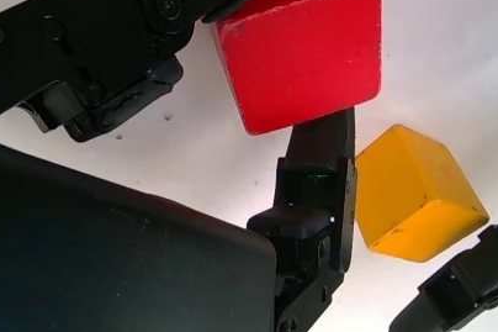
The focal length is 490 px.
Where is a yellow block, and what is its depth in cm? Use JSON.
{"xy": [418, 205], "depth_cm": 22.4}
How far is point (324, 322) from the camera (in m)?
0.440
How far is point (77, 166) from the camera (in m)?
0.233
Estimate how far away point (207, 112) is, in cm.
22.2
